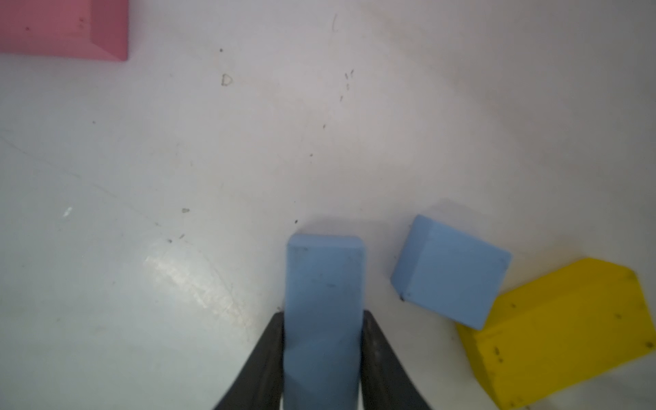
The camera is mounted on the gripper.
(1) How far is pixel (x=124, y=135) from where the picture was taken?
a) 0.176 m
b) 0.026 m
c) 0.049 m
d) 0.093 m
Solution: d
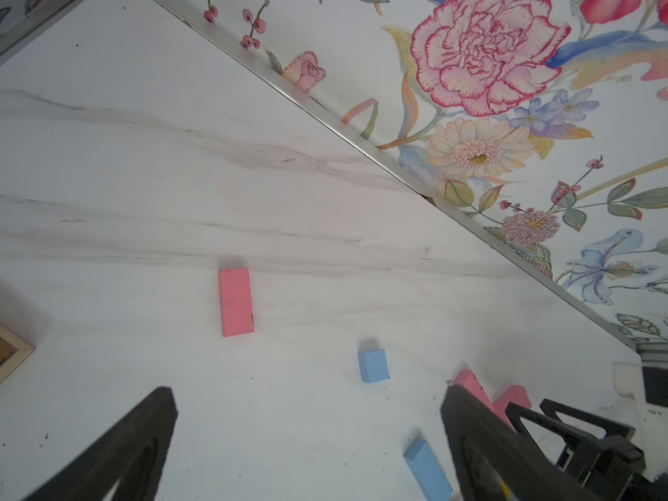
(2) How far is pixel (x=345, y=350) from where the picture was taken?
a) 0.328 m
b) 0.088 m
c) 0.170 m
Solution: a
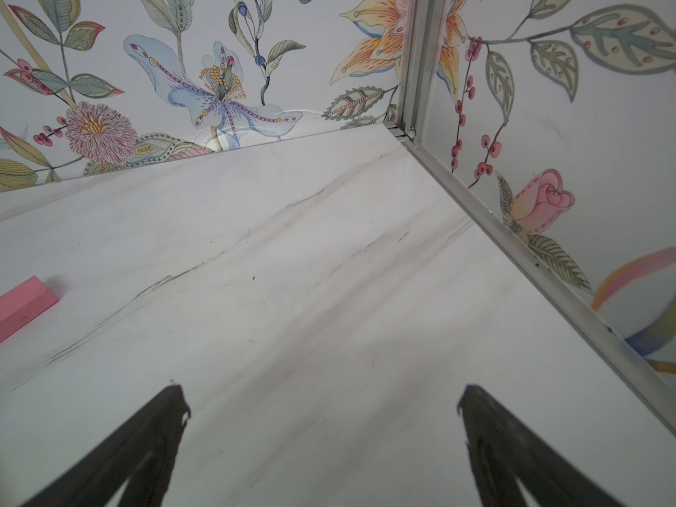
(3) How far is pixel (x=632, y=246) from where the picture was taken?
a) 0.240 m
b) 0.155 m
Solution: a
